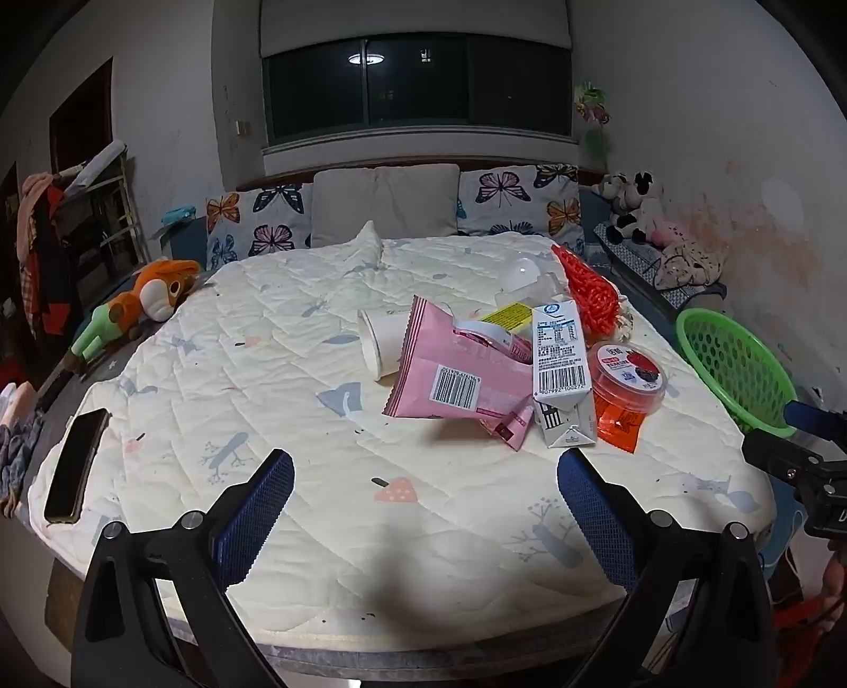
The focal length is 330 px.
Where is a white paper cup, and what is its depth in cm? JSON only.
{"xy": [379, 344], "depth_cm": 27.4}
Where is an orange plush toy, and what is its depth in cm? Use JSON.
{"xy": [154, 297], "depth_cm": 43.0}
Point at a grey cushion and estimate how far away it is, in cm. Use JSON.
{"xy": [384, 204], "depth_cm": 114.0}
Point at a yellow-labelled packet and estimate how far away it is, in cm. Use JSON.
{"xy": [508, 316], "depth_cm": 29.5}
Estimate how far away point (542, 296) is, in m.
0.33
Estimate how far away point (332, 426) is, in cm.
26.8
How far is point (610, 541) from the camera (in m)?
0.07
